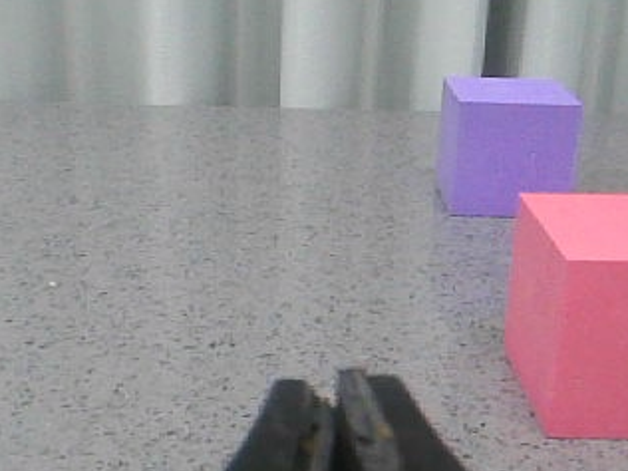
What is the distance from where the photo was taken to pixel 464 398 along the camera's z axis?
1.064 feet

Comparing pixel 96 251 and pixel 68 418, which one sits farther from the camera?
pixel 96 251

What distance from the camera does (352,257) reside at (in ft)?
1.441

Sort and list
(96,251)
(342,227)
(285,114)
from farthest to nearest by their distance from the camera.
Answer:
(285,114)
(342,227)
(96,251)

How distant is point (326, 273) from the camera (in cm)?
42.2

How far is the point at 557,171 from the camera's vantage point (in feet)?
1.598

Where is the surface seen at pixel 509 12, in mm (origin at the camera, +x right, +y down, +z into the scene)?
(145, -165, 718)

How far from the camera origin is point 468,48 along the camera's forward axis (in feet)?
2.290

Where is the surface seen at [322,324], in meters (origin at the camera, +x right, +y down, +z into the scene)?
(0.003, 0.034, 0.374)

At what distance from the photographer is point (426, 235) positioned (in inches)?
18.44

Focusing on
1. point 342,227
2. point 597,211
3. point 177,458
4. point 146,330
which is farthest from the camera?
point 342,227

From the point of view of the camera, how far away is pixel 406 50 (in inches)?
28.29

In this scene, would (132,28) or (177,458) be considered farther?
(132,28)

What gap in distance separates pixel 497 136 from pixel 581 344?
20.4 centimetres

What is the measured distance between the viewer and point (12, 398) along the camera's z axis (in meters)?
0.319

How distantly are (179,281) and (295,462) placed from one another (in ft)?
1.040

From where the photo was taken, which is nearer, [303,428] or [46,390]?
[303,428]

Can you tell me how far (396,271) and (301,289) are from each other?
0.047 meters

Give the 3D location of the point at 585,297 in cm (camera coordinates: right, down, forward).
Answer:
(8.0, 1.8, 28.7)

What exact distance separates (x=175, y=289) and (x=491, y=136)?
7.04 inches

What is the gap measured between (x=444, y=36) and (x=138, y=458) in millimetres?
485

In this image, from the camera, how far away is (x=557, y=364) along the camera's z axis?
0.968ft

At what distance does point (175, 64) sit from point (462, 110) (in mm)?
281
